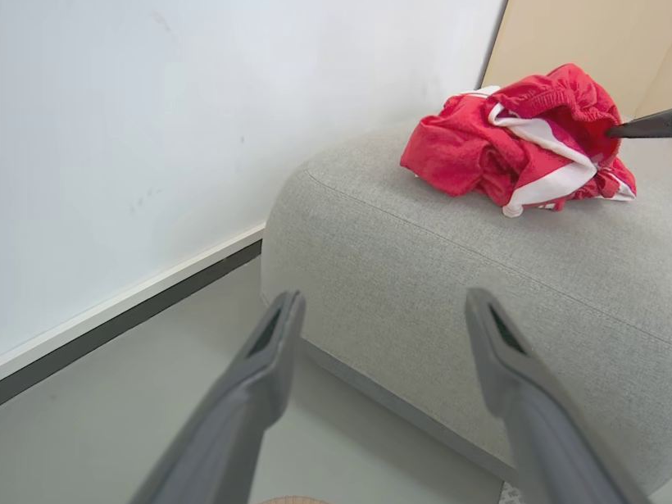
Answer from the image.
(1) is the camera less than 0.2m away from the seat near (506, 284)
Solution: no
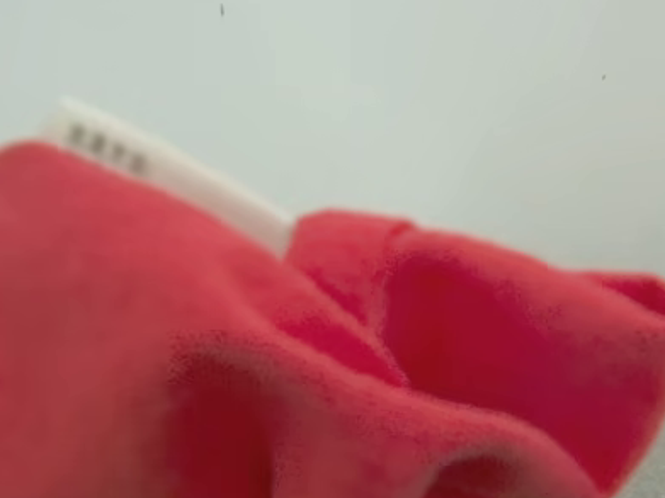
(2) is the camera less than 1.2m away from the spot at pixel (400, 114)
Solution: yes
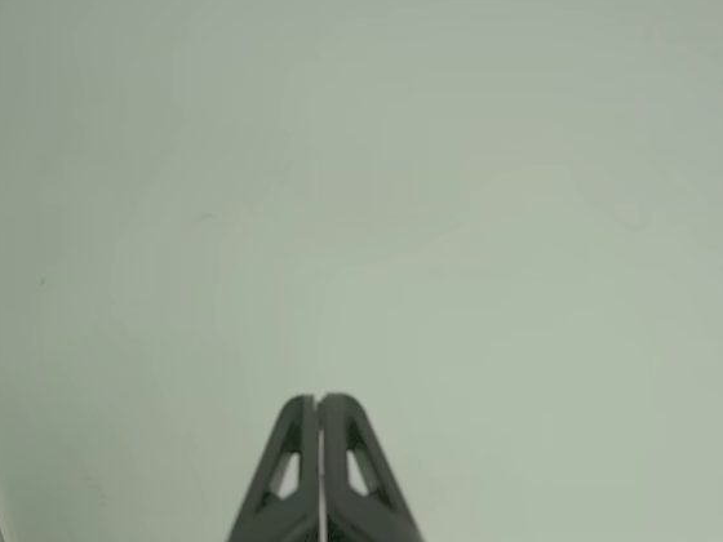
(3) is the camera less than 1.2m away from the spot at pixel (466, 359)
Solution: yes
